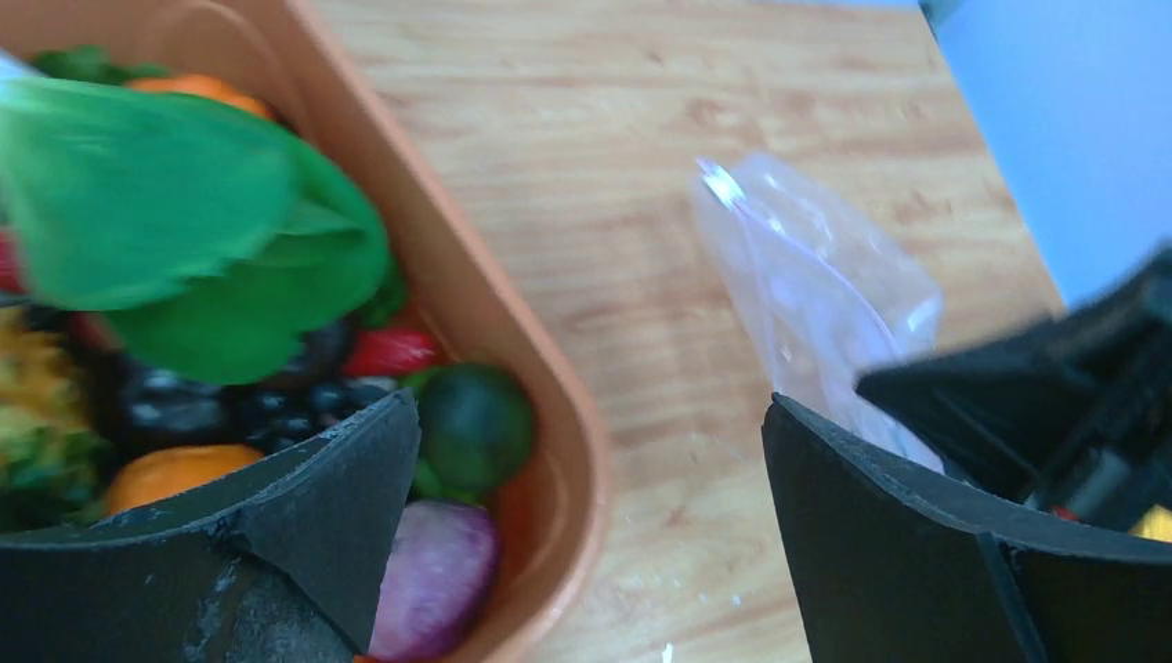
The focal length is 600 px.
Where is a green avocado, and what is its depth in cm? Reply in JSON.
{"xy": [477, 424], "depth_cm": 25.4}
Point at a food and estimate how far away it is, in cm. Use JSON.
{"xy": [173, 470], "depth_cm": 24.5}
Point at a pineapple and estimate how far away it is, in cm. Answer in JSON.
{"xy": [54, 452], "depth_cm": 22.3}
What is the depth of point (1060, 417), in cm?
20.7
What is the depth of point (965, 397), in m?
0.23
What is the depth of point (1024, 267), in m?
0.63
